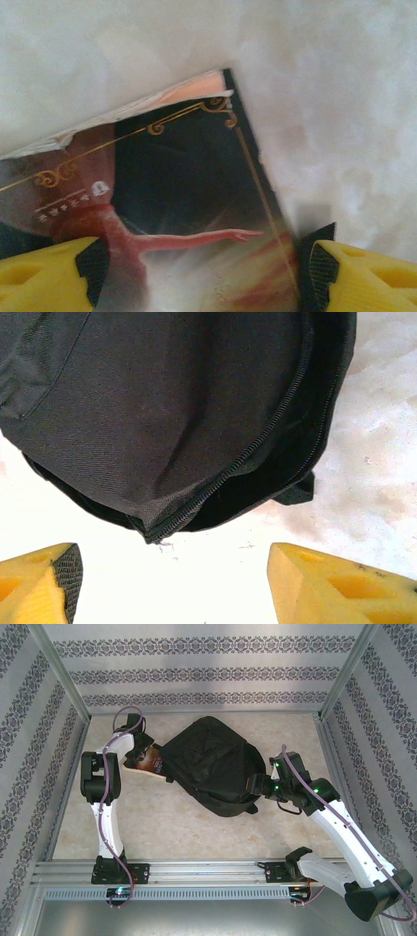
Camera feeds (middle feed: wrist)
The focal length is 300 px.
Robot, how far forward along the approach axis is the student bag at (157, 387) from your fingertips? 11 cm.
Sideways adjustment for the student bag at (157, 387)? 1 cm to the left.
